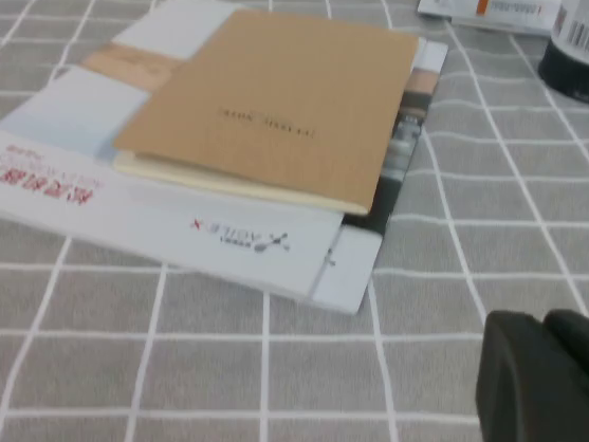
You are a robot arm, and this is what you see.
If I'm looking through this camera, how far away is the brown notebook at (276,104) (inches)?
15.1 in.
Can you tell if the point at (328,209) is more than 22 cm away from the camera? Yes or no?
Yes.
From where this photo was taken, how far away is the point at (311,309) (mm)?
284 mm.
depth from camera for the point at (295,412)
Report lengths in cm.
24.4 cm.
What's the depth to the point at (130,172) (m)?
0.346 m.
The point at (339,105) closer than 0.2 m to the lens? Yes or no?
No.
